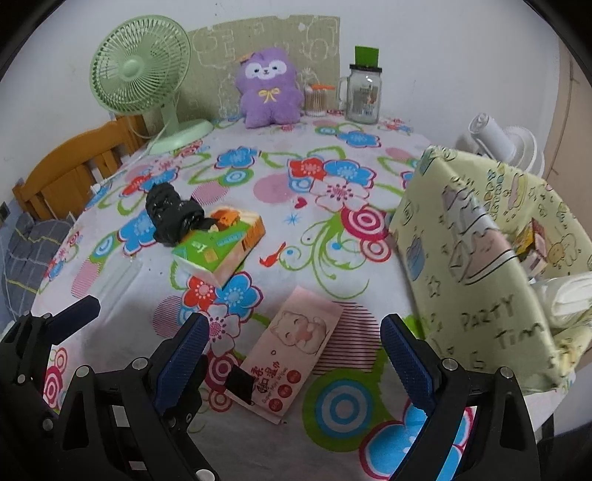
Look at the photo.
What is the true 3D distance from the yellow fabric box @ [477, 259] to the pink wipes pack @ [292, 350]? Answer in centimeters. Return JSON.

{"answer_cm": 11.7}

the purple plush @ [268, 87] vs the green tissue pack @ [218, 244], which is further away
Return JSON.

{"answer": "purple plush"}

Of the two, the yellow fabric box @ [477, 259] and the cotton swab tub @ [315, 100], which is closest to the camera? Return JSON.

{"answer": "yellow fabric box"}

i need the depth for the pink wipes pack @ [292, 350]
Answer in centimeters. Return JSON.

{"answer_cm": 13.5}

the depth at the black plastic bag roll @ [172, 215]? Answer in centimeters. Return JSON.

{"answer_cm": 19.3}

